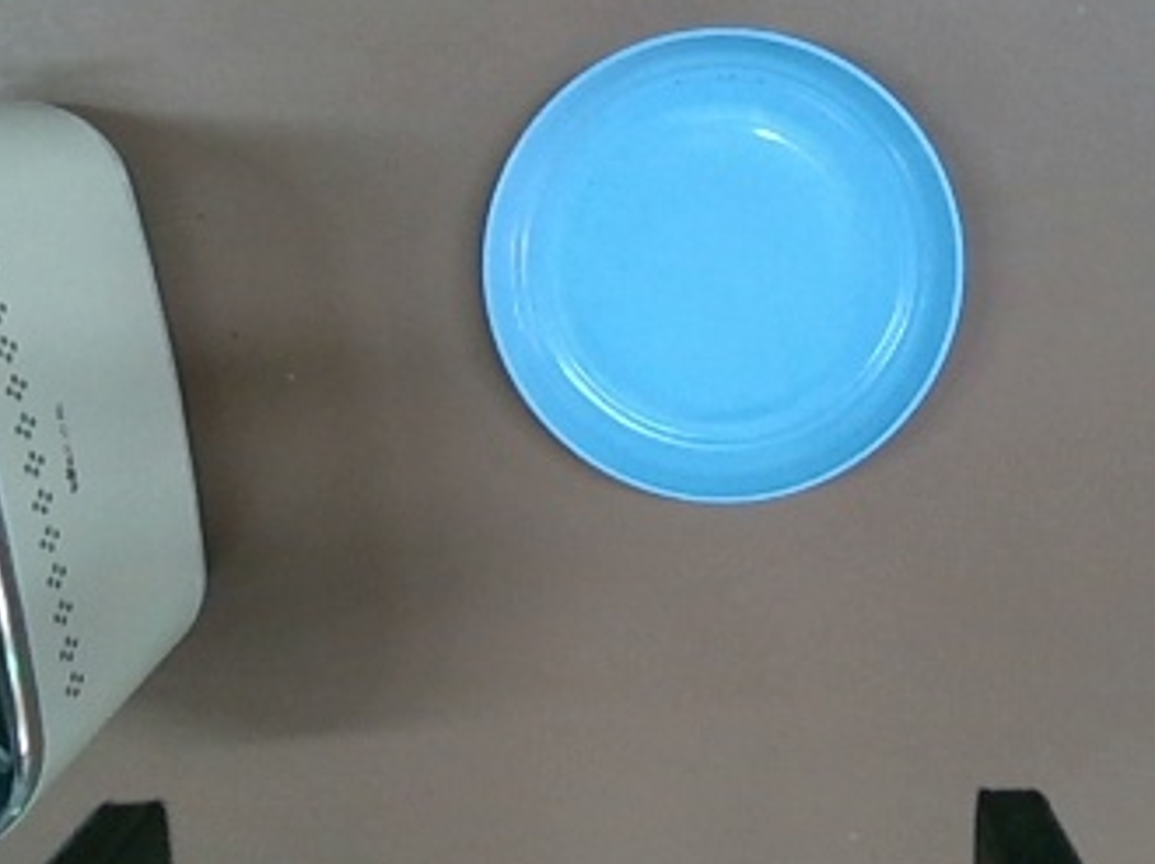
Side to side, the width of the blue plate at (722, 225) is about 20 cm.
